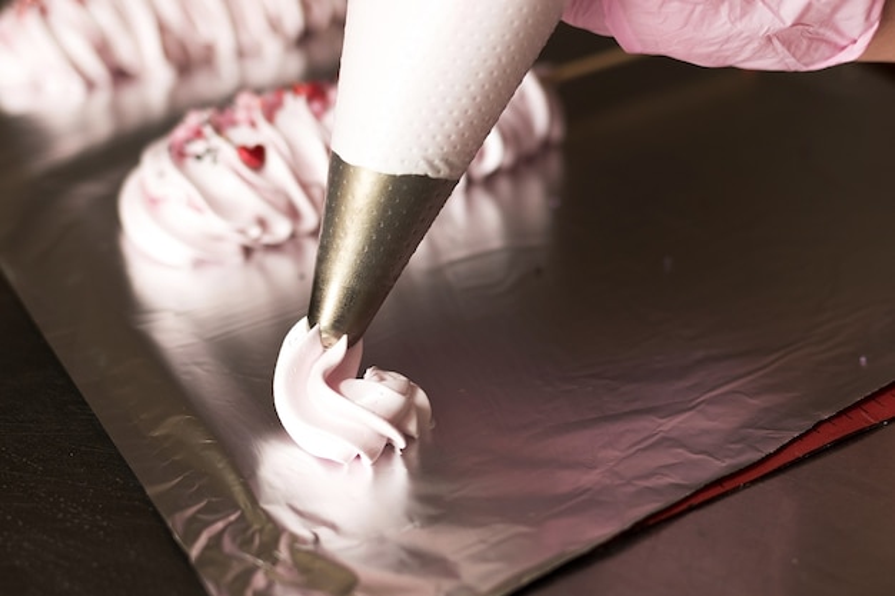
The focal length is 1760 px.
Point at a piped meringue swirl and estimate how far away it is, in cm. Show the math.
Position in the image: (278, 172)
Edges: (119, 206), (556, 107)
Size in the image = sqrt((556 - 119)^2 + (206 - 107)^2) = 448 px
True size ≈ 12.1 cm
Distance = focal length * true size / size in the image = 1760 * 12.1 / 448 = 47.5 cm
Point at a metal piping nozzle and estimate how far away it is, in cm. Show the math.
Position in the image: (368, 243)
Edges: (322, 340), (399, 175)
Size in the image = sqrt((399 - 322)^2 + (340 - 175)^2) = 182 px
True size ≈ 4.0 cm
Distance = focal length * true size / size in the image = 1760 * 4.0 / 182 = 38.7 cm
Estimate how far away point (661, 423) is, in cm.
41.7
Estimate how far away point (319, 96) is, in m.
0.50
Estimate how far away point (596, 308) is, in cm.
45.8
